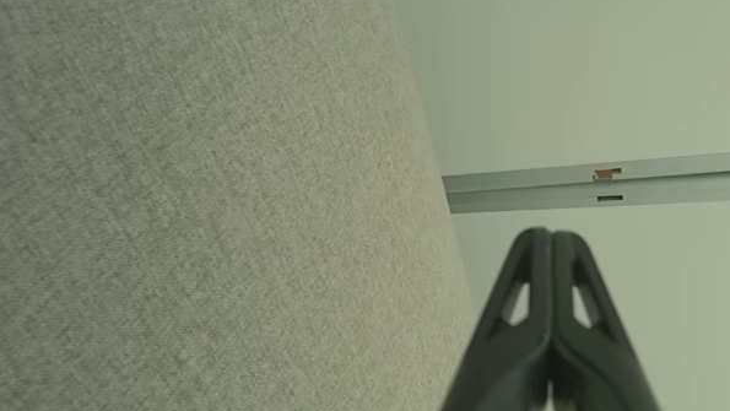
Operator: Given point (39, 9) and point (514, 214), return the one closer to the camera.
Robot: Point (39, 9).
Operator: Give me the range from the camera to point (17, 234).
Robot: ~6.1 inches.
Operator: whether point (253, 290) is farther from the viewer than point (403, 401)
Robot: No.
Operator: I'd like the distance from the camera to point (263, 180).
Robot: ~9.3 inches.
Operator: is point (376, 177) further away than 25 inches from cam
Robot: No.
